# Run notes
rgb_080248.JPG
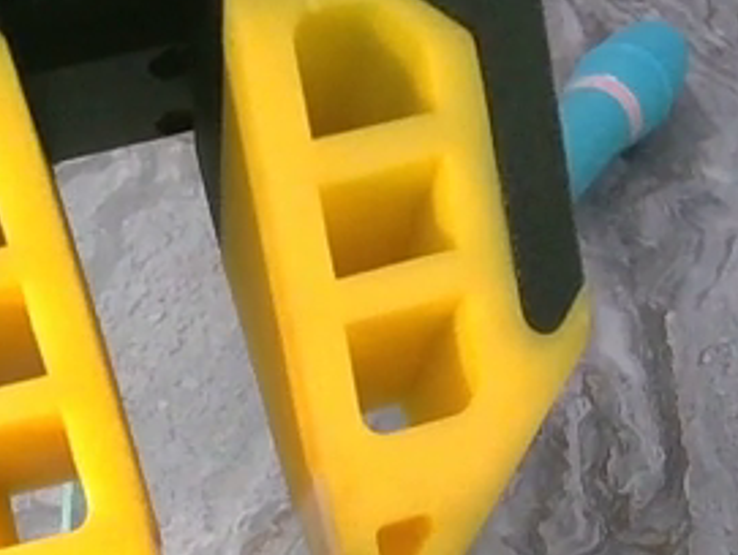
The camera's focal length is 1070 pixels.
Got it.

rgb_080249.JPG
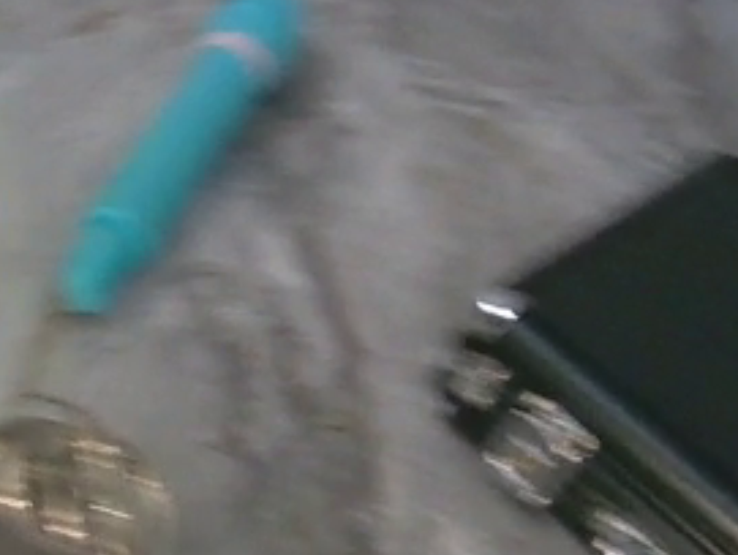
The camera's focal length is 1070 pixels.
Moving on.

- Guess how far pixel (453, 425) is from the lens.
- 420 mm
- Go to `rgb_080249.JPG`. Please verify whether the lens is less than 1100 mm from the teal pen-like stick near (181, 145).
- yes
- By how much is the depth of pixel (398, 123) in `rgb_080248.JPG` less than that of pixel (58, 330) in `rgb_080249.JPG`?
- 308 mm
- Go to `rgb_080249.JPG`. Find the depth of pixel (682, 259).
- 443 mm
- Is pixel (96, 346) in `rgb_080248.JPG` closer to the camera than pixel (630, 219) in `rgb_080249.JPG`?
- yes
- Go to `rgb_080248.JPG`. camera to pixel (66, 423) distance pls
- 84 mm
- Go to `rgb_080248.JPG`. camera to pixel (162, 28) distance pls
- 124 mm
